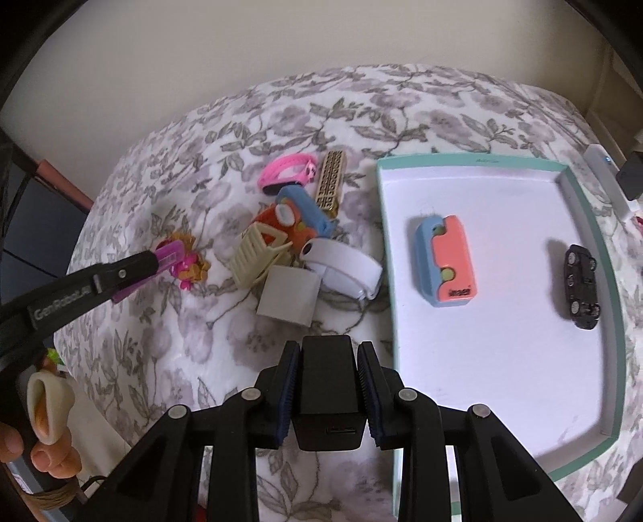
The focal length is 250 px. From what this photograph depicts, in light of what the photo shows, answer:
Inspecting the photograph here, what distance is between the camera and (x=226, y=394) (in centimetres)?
19.7

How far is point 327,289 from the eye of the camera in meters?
0.21

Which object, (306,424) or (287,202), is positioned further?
(287,202)

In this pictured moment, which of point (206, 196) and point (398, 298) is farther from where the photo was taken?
point (206, 196)

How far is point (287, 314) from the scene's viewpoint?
0.610 ft

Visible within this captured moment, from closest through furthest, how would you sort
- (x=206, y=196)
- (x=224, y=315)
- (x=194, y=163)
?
(x=224, y=315), (x=206, y=196), (x=194, y=163)

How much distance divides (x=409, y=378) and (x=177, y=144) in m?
0.57

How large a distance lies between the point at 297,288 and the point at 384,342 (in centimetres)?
7.8

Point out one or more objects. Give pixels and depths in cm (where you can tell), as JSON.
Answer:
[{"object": "tray", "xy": [595, 225]}, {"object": "black box", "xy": [326, 386], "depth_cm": 9.3}, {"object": "floral bed", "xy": [169, 345], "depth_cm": 23.1}]

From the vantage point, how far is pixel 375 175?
23.0 cm

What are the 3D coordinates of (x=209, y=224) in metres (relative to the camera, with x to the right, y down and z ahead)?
(-0.140, -0.071, 0.269)

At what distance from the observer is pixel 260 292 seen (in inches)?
8.70

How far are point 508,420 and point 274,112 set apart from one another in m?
0.47

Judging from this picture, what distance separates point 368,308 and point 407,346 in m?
0.04

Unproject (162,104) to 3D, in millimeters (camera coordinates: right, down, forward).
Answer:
(-440, -481, 421)

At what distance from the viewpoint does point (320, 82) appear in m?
0.32

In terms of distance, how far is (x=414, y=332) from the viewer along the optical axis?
17.4cm

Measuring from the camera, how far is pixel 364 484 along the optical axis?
0.472 feet
